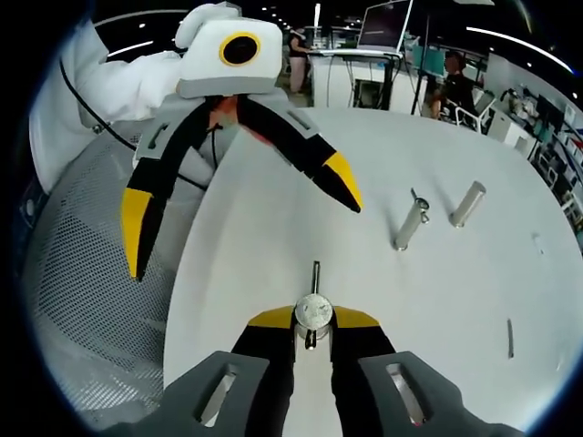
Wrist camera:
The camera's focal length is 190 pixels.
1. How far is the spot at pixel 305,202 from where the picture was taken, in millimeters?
Close to 226 millimeters.
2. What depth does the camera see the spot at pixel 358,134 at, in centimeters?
Its depth is about 33.5 centimeters.
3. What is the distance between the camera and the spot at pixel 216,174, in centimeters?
Roughly 27.6 centimeters.
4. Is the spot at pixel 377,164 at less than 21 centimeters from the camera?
Nope
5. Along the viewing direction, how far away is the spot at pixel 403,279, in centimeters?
Looks like 16.0 centimeters.
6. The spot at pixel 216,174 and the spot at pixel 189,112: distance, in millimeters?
Estimated: 184 millimeters.
